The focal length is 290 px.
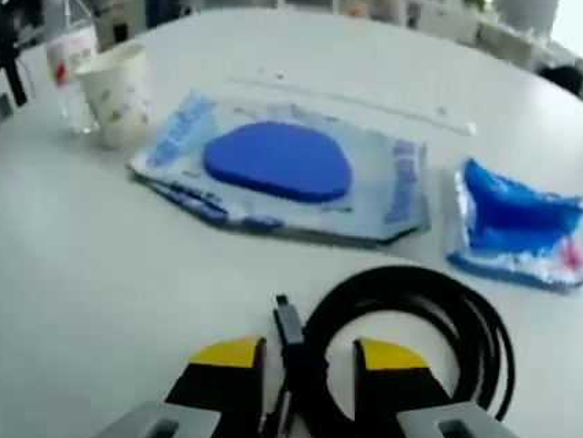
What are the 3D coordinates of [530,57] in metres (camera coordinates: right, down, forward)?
(2.278, -1.546, 1.760)

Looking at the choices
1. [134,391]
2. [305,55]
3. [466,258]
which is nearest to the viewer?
[134,391]

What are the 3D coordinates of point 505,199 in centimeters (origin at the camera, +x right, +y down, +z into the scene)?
(14.1, -1.2, 15.6)

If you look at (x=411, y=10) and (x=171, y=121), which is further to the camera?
(x=411, y=10)

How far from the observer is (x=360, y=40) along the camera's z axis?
48.2 centimetres

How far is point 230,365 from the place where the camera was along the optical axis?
0.276ft

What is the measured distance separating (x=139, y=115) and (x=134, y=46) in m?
0.07

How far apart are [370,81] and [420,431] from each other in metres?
0.37

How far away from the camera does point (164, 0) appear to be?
2351 millimetres

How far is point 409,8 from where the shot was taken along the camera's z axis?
6.070 feet

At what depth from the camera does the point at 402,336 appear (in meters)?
0.13

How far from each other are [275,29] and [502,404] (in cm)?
66.3

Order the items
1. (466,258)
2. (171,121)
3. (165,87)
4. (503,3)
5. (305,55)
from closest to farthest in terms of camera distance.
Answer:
(466,258) < (171,121) < (165,87) < (305,55) < (503,3)

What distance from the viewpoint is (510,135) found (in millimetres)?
273

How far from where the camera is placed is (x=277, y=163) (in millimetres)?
198

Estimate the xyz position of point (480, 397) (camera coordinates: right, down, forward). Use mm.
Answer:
(90, 88, 100)

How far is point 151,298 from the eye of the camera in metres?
0.14

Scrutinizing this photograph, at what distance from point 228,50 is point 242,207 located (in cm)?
36.6

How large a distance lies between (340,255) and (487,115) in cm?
31.0

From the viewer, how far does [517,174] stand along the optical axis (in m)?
0.22

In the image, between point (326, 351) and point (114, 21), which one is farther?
point (114, 21)

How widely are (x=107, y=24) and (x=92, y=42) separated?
15.759 feet
